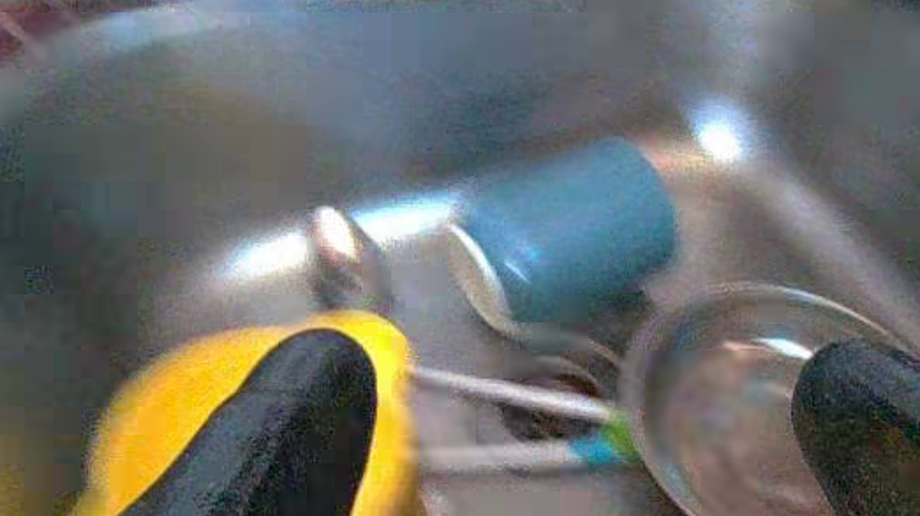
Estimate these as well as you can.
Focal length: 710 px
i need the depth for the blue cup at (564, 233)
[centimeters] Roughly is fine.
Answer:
Approximately 32 cm.
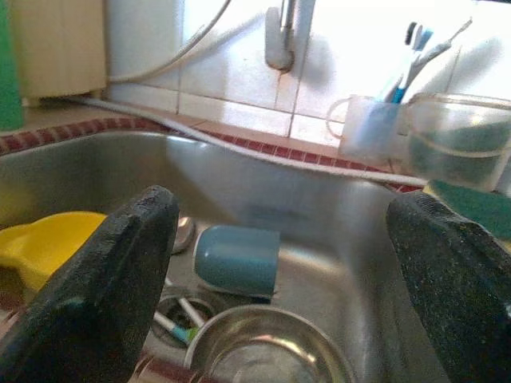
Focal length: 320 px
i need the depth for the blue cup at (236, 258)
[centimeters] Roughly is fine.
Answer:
Approximately 35 cm.
